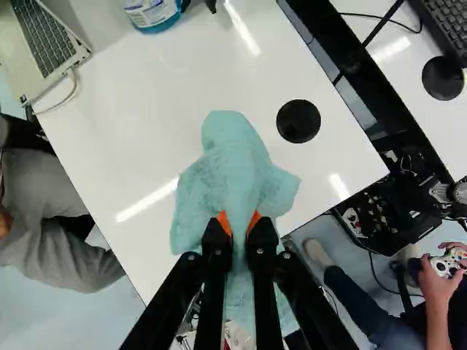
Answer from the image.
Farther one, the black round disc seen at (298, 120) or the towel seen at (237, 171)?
The black round disc

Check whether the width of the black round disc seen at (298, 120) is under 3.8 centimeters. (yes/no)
No

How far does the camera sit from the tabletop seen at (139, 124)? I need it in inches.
14.9 inches

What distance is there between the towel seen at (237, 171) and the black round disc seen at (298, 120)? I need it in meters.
0.258 meters

